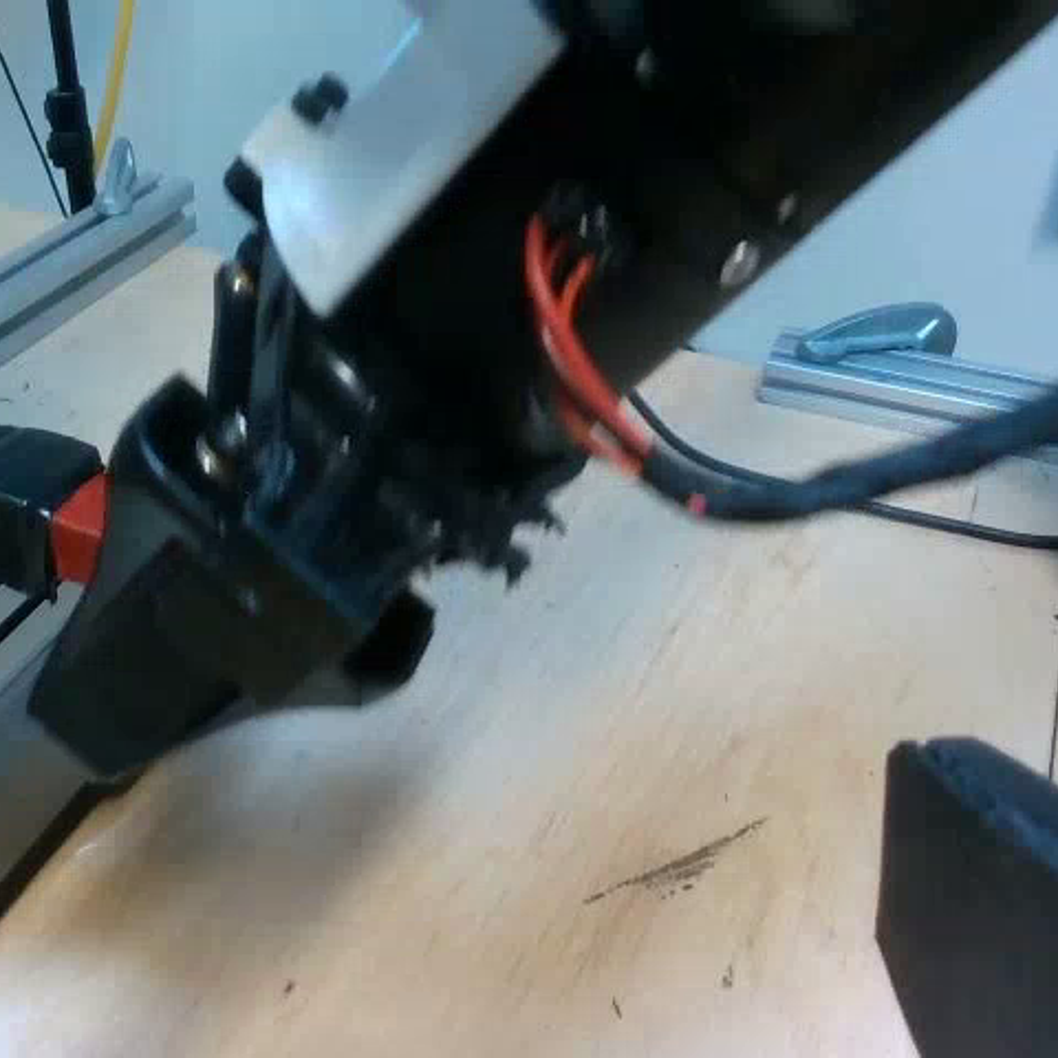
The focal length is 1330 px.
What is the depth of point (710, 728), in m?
0.435
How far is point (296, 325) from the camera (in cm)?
20.1
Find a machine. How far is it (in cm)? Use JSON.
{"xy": [497, 230], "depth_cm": 19.1}
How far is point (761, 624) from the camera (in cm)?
47.7
